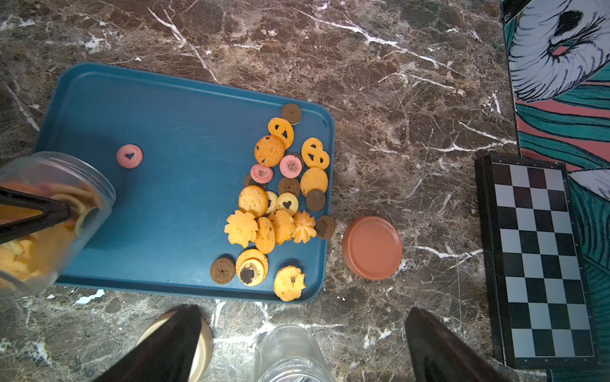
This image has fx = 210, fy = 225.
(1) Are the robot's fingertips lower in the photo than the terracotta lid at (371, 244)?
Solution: yes
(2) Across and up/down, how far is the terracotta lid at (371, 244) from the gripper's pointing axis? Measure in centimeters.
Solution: 9.5 to the right, then 10.0 down
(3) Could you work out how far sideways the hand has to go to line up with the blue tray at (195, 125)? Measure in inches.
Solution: 6.1 to the left
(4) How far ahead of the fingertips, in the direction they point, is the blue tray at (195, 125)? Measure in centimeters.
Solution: 25.3
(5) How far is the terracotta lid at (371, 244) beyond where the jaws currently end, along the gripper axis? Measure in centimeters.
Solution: 17.5
